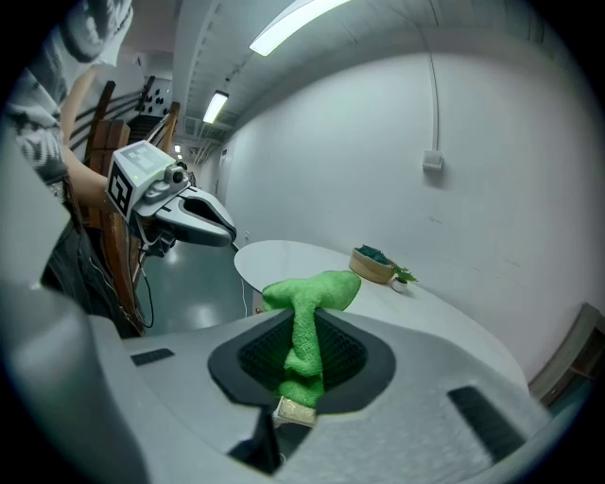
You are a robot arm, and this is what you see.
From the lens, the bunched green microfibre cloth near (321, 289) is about 4.6 in away.
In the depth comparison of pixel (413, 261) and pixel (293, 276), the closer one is pixel (293, 276).
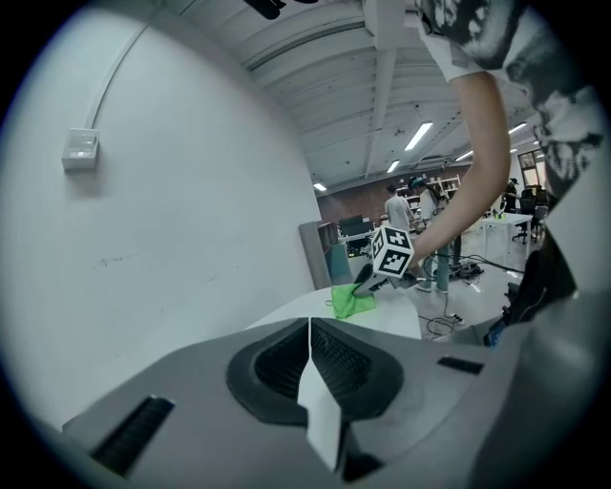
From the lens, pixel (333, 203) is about 184.0 in away.
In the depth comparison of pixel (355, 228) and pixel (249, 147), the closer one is pixel (249, 147).
